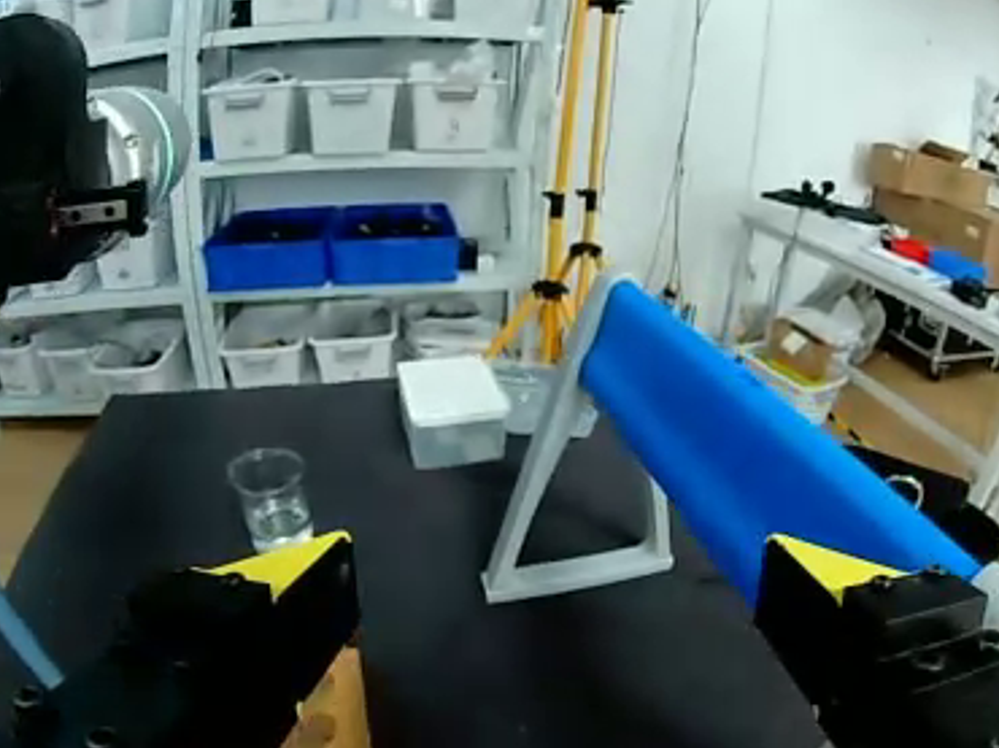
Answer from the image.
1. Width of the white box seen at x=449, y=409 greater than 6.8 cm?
Yes
